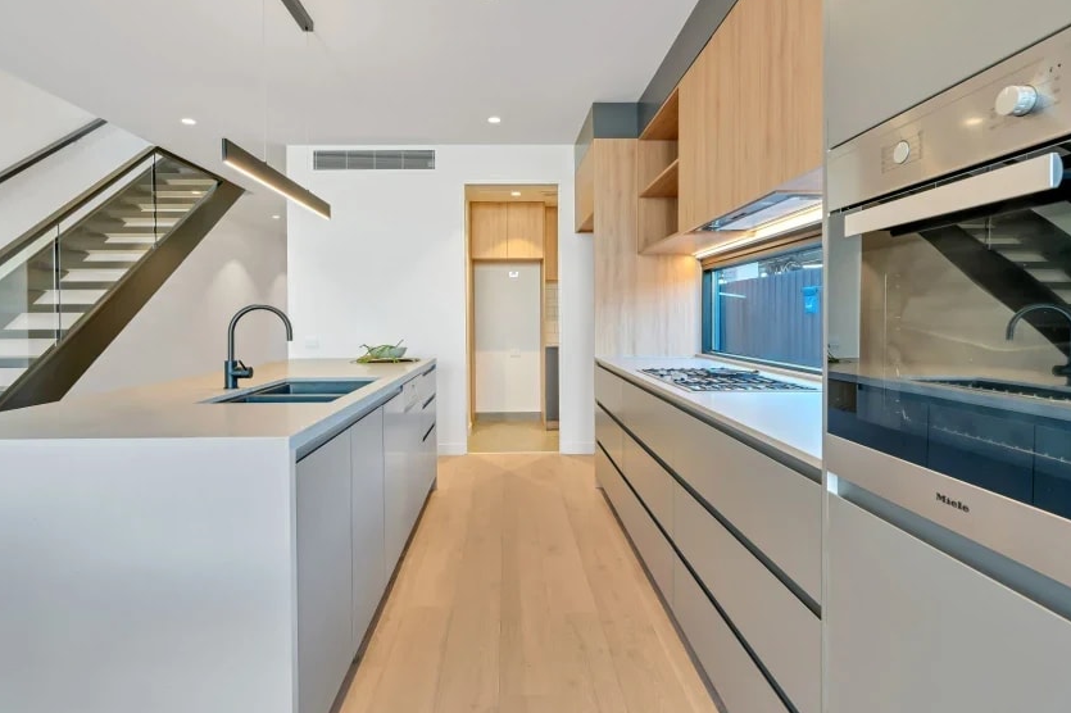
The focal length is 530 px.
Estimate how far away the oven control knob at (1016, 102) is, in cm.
62.8
